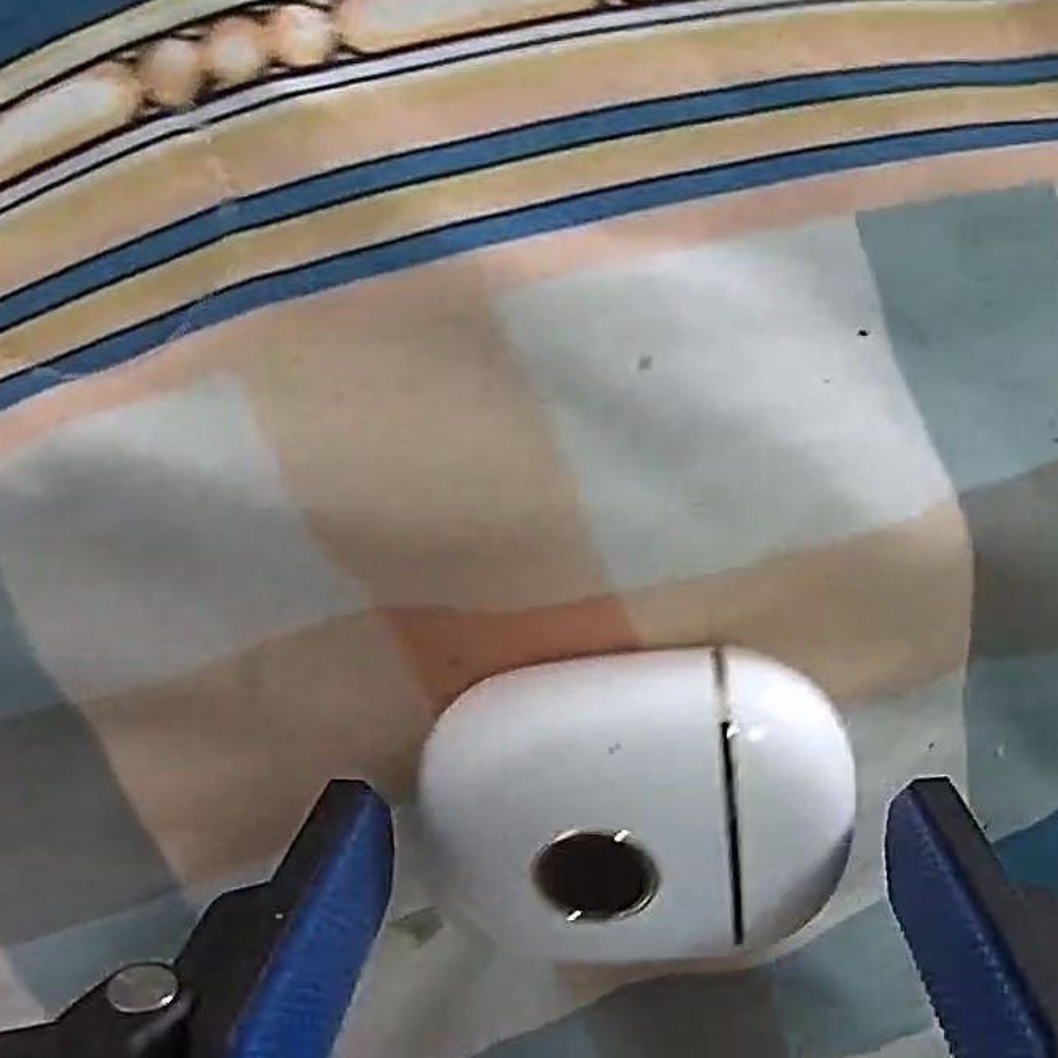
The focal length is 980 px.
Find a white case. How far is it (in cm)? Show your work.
Pixel: (637, 829)
Edge pixels: (423, 831), (857, 796)
Apparent span = √((857 − 423)² + (831 − 796)²) = 435 px
Actual span ≈ 4.9 cm
Distance = focal length × actual span / apparent span = 980 × 4.9 / 435 = 11.0 cm
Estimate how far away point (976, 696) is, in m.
0.132
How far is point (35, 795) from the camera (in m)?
0.103
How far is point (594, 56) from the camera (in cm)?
9.9
